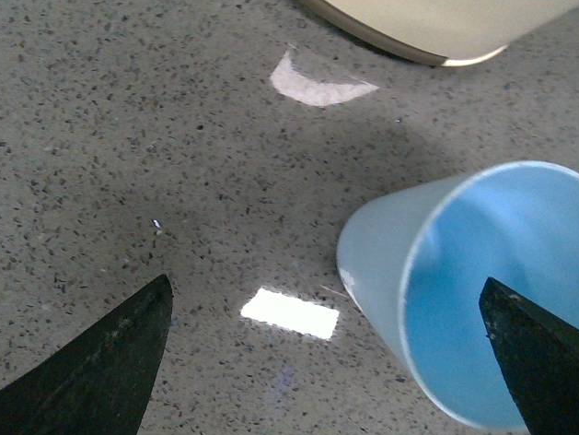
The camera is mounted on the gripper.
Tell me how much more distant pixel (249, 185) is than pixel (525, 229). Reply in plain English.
by 3.1 cm
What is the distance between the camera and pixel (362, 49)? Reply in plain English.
Depth: 18.0 cm.
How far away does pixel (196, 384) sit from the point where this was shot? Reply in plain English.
16.3 cm.
